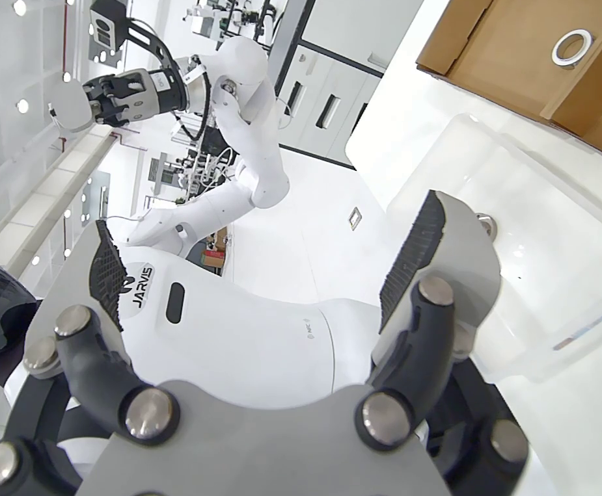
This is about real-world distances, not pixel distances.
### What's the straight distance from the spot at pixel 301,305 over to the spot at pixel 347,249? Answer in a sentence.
Going straight from the spot at pixel 301,305 to the spot at pixel 347,249 covers 1.761 m.

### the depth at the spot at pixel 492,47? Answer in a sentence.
The estimated depth of the spot at pixel 492,47 from the camera is 0.507 m.

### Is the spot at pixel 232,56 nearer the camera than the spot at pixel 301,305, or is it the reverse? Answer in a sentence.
Comparing how far the spot at pixel 232,56 and the spot at pixel 301,305 are from the camera, the nearer is the spot at pixel 232,56.

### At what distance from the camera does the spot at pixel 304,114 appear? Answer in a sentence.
The spot at pixel 304,114 is at a depth of 1.003 m.

